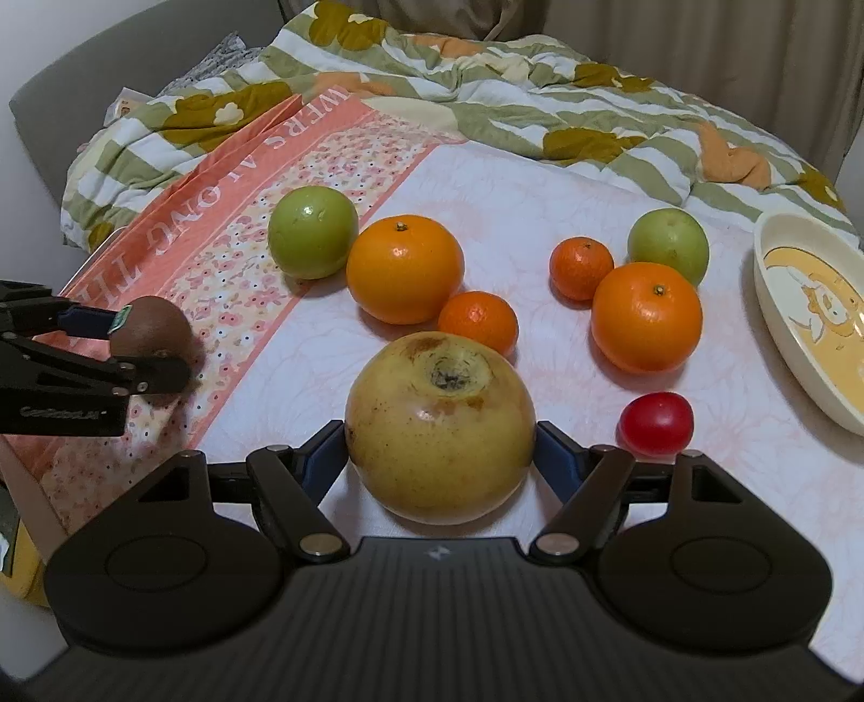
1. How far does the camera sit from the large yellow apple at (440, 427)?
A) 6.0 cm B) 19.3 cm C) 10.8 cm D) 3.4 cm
C
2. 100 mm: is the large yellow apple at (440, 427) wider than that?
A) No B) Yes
A
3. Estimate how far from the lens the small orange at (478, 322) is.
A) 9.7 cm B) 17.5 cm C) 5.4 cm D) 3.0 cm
B
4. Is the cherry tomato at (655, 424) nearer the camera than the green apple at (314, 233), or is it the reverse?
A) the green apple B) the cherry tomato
B
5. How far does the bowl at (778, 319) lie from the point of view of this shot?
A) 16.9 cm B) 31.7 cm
A
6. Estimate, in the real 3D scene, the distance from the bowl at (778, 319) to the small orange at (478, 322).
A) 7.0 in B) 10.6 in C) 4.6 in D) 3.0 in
A
